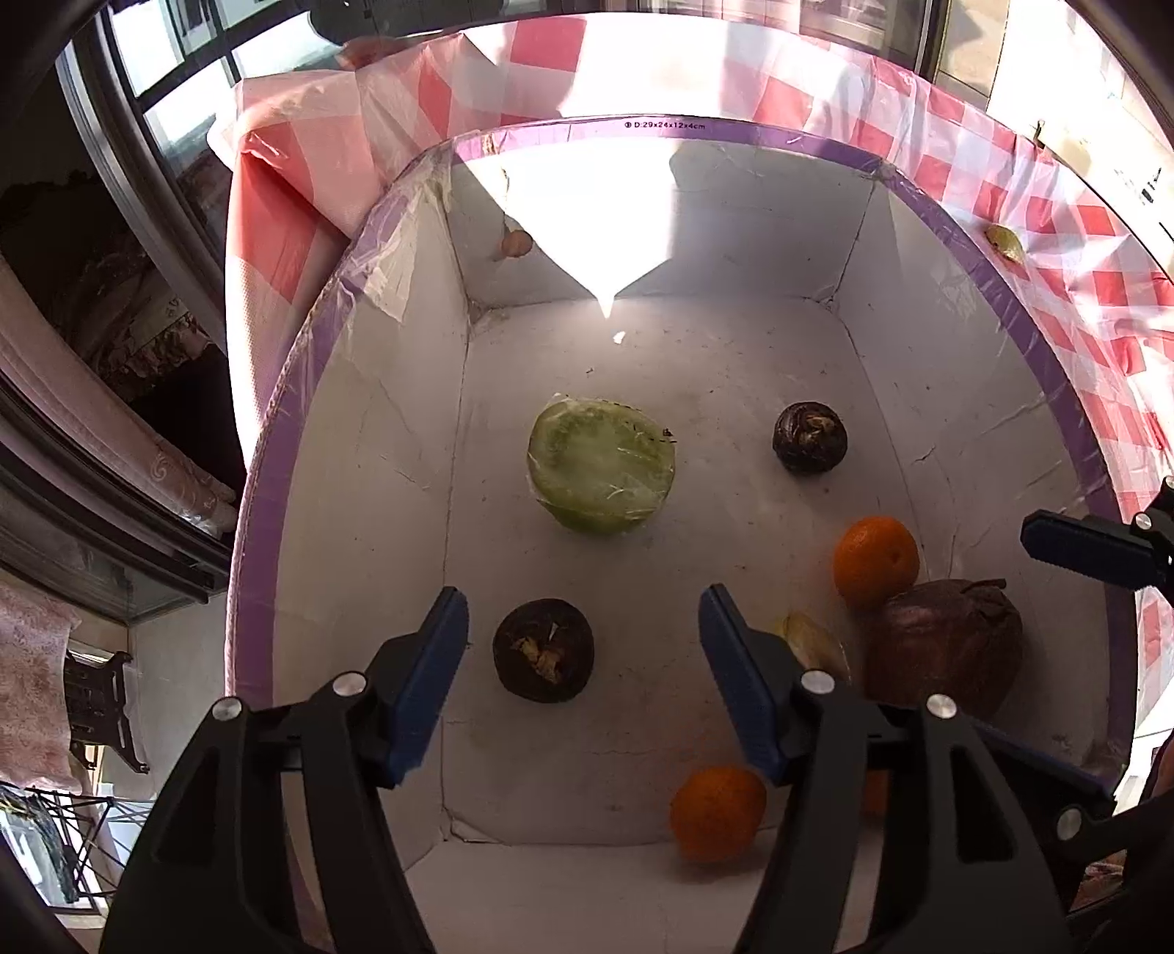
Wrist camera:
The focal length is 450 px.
[request] Which of the two, the large brown fruit located at (946, 646) or the wrapped green fruit located at (601, 464), is further from the camera?
[reply] wrapped green fruit
[request] Can you tell whether the wrapped green fruit located at (601, 464) is broader than 100 millimetres?
[reply] no
